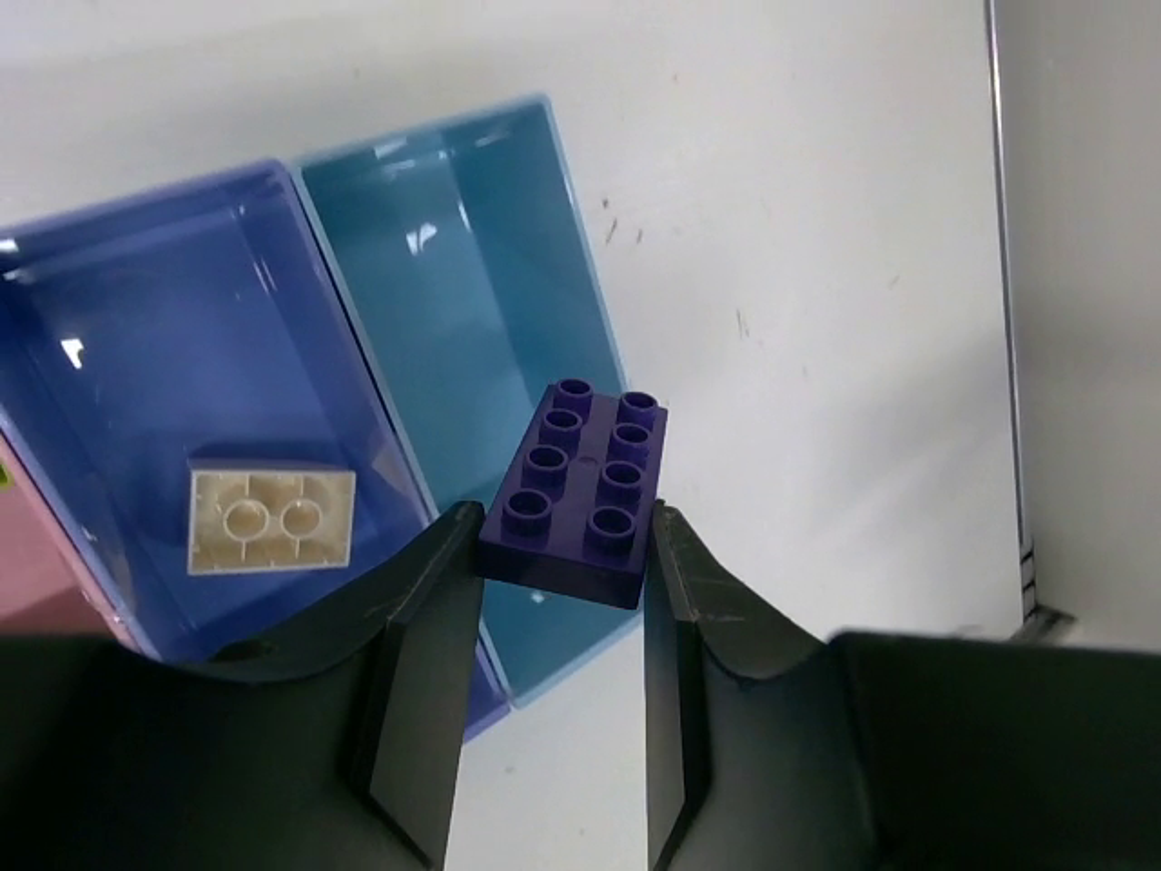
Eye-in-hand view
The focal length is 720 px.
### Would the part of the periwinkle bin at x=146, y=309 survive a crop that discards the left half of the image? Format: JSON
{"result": "no"}

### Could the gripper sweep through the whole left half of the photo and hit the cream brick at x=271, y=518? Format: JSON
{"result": "yes"}

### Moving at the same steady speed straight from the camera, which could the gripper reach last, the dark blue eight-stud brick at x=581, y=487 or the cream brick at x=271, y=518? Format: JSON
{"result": "the cream brick"}

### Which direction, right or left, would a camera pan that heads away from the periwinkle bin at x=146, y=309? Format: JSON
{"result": "right"}

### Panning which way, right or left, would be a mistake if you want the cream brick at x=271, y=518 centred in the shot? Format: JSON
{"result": "right"}

